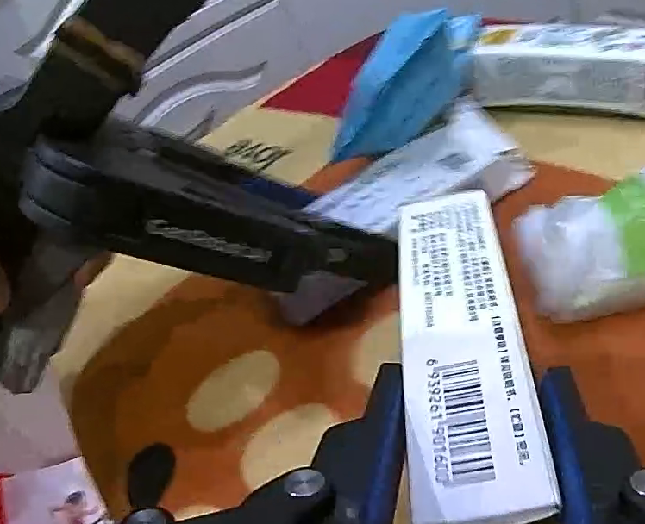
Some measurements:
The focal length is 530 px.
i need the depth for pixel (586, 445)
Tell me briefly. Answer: Looks like 8.2 cm.
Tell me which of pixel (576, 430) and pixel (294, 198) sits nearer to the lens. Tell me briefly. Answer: Pixel (576, 430), I think.
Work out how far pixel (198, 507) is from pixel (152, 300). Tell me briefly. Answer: ~12.3 cm
